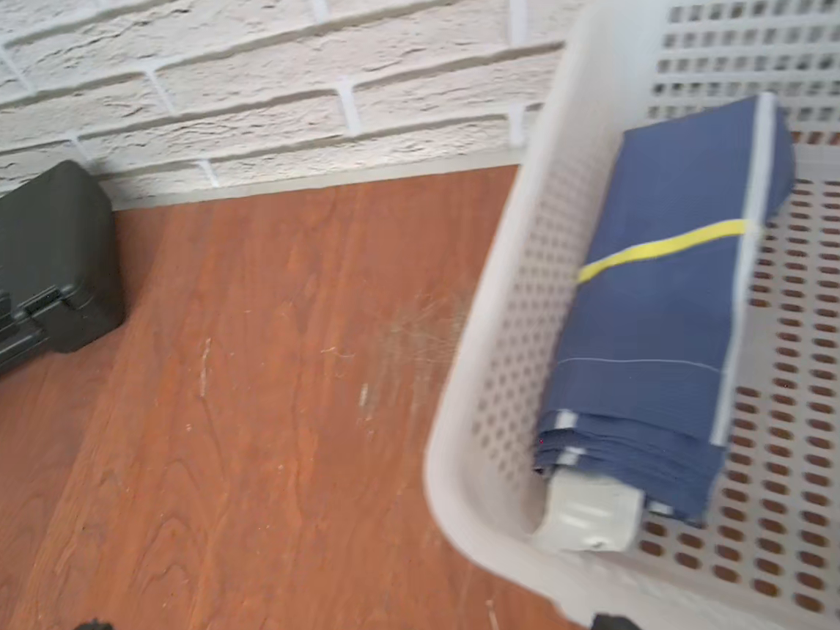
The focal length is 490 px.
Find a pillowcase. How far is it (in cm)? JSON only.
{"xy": [658, 303], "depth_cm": 25.5}
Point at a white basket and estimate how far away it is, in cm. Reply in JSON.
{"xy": [506, 333], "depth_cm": 23.9}
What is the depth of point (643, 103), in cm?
34.2
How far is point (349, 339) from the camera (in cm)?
38.0
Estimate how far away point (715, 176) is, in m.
0.269
